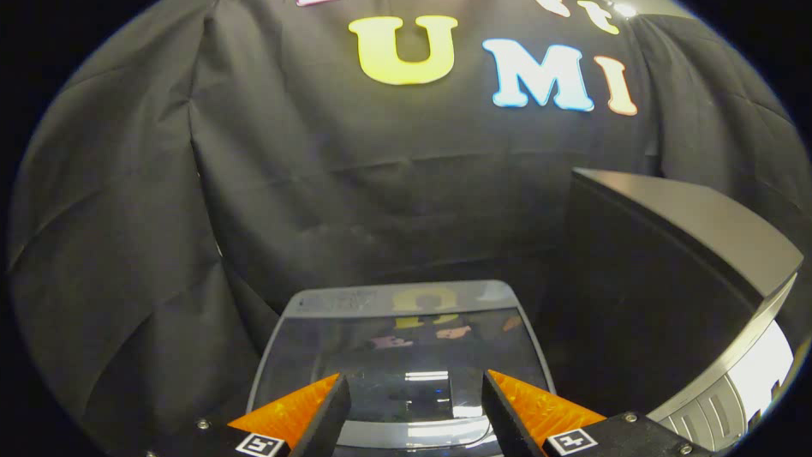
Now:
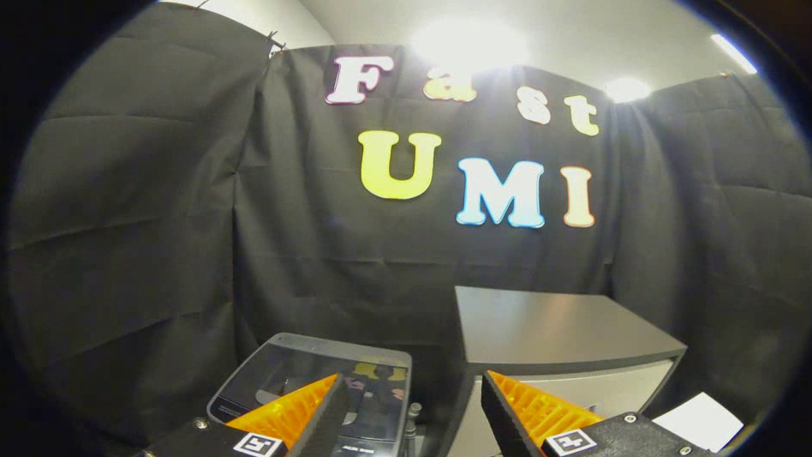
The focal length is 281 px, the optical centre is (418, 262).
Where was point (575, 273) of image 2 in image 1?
[628, 164]
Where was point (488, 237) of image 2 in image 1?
[534, 121]
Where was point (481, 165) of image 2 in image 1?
[510, 45]
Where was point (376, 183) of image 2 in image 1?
[382, 69]
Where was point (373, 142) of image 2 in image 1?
[370, 29]
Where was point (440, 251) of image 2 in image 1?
[479, 139]
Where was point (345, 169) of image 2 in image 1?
[338, 60]
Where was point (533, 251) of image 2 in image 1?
[585, 137]
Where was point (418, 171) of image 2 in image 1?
[435, 51]
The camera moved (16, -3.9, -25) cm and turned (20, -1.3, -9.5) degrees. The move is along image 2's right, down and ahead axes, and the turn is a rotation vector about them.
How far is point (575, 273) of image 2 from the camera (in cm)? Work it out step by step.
Match in image 1: (628, 164)
Lens distortion: too large to triangulate
Depth by eye ≈ 111.0 cm
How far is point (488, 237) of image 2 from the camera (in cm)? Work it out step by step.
Match in image 1: (534, 121)
Lens distortion: too large to triangulate
Depth by eye ≈ 109.3 cm
